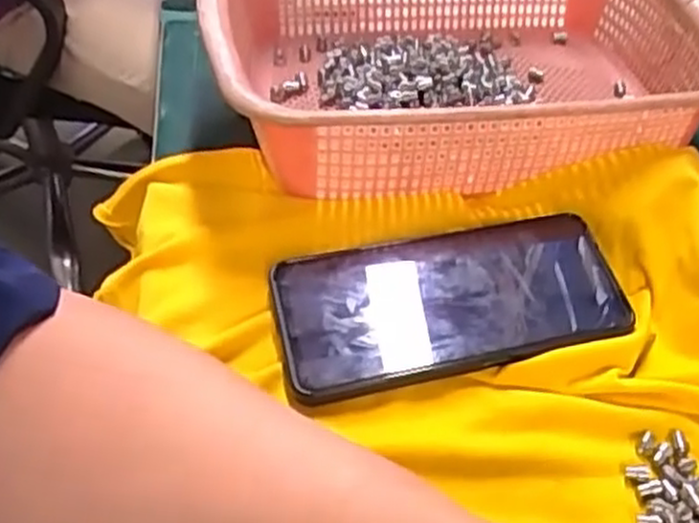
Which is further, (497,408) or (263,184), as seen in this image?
(263,184)

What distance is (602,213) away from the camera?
1.266ft

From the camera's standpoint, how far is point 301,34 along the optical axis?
53.2 centimetres

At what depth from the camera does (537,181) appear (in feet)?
1.344

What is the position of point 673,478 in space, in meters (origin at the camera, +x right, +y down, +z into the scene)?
(0.135, 0.091, 0.302)

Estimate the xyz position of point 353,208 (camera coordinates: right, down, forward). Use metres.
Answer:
(0.003, -0.027, 0.403)

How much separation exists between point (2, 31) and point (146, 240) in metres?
0.763

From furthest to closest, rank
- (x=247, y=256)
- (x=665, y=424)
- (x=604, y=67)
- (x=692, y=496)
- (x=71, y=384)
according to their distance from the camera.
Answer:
(x=604, y=67), (x=247, y=256), (x=665, y=424), (x=692, y=496), (x=71, y=384)

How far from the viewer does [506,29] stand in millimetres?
553

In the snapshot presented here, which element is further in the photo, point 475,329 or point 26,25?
point 26,25

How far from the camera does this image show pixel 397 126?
369 millimetres

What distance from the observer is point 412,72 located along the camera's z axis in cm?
47.1

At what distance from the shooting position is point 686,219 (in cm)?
36.6

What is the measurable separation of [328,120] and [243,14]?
186 millimetres

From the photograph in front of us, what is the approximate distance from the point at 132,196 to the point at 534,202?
21.7cm

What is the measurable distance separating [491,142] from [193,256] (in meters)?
0.160

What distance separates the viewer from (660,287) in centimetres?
36.8

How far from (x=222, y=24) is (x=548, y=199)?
19.2cm

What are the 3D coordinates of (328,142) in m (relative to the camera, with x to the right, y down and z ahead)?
(-0.009, -0.057, 0.380)

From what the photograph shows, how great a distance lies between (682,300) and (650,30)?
0.222 meters

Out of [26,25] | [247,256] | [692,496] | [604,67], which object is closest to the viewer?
[692,496]

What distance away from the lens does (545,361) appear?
13.25 inches

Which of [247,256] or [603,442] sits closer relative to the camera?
[603,442]
